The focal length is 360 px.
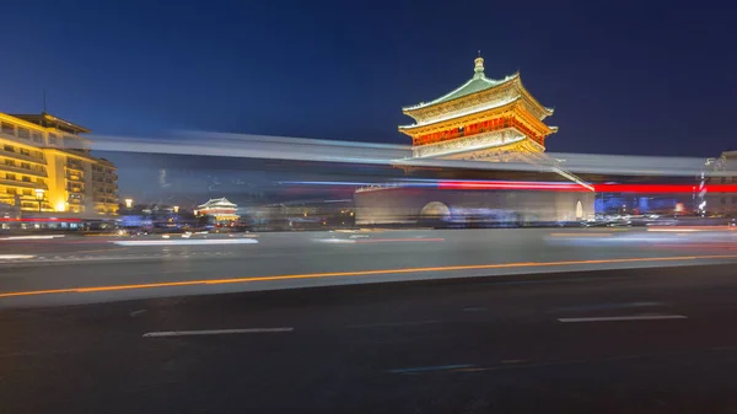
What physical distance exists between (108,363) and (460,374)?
2.77m

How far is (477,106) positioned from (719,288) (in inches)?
1118

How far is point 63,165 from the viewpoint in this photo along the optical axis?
43375mm

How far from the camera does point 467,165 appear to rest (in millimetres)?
13617

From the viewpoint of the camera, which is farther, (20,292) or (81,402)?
(20,292)

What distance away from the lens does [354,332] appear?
361 centimetres

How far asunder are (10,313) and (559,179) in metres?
15.8

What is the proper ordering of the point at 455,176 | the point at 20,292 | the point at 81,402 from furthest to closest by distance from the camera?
the point at 455,176
the point at 20,292
the point at 81,402

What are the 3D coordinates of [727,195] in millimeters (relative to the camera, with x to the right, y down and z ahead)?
(20912, -643, 21203)

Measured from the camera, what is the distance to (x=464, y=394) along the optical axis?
2414 mm

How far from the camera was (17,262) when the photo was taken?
26.8ft

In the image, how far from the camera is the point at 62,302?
474 cm

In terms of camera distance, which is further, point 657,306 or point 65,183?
point 65,183

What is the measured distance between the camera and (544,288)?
219 inches

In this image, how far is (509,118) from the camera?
2967 cm

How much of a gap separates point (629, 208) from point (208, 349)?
2057cm

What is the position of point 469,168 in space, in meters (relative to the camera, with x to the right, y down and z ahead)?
(3.80, -1.43, 13.65)

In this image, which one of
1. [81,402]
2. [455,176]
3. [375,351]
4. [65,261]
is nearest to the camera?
[81,402]

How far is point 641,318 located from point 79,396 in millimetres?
5173

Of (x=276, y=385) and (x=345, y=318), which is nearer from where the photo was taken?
(x=276, y=385)

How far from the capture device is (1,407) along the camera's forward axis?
232 cm

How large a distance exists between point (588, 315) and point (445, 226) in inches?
497

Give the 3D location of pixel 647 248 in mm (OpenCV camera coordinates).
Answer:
(8276, 1237, 10789)
